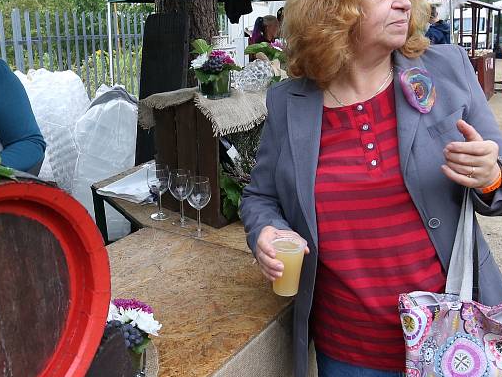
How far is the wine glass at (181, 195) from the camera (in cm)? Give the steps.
Edge pixels: (183, 169), (181, 226)
True size ~ 24.3 cm
Size in the image = sqrt((183 - 181)**2 + (226 - 169)**2) = 57 px
Focal length ~ 540 px
Depth = focal length * true size / size in the image = 540 * 24.3 / 57 = 230.2 cm
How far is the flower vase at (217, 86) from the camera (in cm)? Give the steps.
Edge pixels: (199, 84), (230, 84)
True size ~ 14.3 cm
Size in the image = 230 - 199 = 31 px
Depth = focal length * true size / size in the image = 540 * 14.3 / 31 = 249.1 cm
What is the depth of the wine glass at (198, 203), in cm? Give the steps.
Edge pixels: (209, 180), (196, 237)
True size ~ 24.1 cm
Size in the image = sqrt((209 - 196)**2 + (237 - 180)**2) = 58 px
Depth = focal length * true size / size in the image = 540 * 24.1 / 58 = 224.4 cm
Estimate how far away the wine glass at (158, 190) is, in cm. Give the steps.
Edge pixels: (156, 162), (158, 221)
True size ~ 27.9 cm
Size in the image = sqrt((158 - 156)**2 + (221 - 162)**2) = 59 px
Depth = focal length * true size / size in the image = 540 * 27.9 / 59 = 255.4 cm
